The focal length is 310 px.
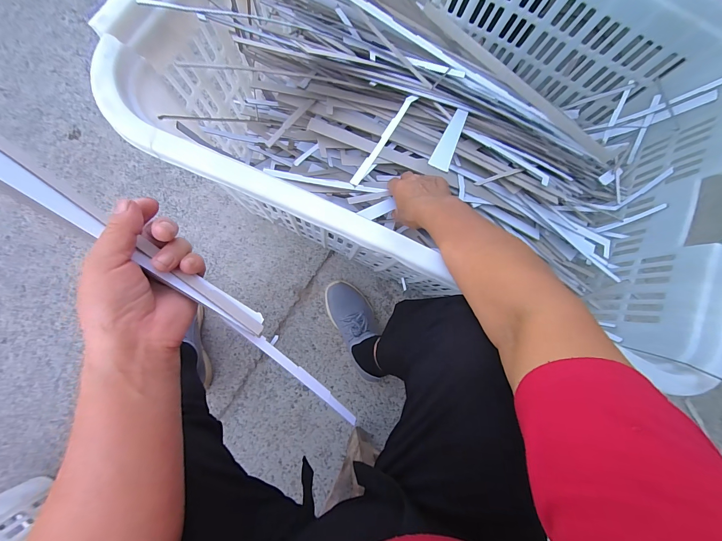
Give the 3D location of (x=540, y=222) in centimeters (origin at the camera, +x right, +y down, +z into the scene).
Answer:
(33.2, -8.9, 57.1)

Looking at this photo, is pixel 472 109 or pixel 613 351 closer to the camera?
pixel 613 351

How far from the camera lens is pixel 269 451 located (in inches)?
26.75

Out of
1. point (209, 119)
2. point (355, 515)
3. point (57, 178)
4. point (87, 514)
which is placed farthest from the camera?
point (57, 178)

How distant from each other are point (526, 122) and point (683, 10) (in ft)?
0.77

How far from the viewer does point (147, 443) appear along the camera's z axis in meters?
0.21

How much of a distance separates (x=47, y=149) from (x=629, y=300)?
46.12 inches

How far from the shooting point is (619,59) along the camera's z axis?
1.803 ft

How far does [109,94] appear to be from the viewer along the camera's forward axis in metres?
0.31

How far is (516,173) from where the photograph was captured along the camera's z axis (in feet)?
1.75

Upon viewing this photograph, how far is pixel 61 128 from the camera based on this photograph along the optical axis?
681 mm

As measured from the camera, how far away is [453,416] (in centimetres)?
31.1

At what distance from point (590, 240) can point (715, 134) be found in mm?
229

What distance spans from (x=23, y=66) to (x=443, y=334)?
1.03 metres

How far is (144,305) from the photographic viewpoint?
0.22 meters

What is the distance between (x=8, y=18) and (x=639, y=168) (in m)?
1.38

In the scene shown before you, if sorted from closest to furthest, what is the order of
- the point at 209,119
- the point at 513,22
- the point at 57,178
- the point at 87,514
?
the point at 87,514 → the point at 209,119 → the point at 513,22 → the point at 57,178

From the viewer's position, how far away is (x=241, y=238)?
71.3 centimetres

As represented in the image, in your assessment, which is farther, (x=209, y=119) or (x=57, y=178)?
(x=57, y=178)

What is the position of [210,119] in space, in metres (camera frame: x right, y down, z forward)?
(-0.248, -0.249, 0.508)

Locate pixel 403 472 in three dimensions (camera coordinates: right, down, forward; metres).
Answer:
(0.049, 0.231, 0.352)

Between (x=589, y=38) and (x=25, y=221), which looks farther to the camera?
(x=25, y=221)

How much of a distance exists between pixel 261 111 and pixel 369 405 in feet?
2.15
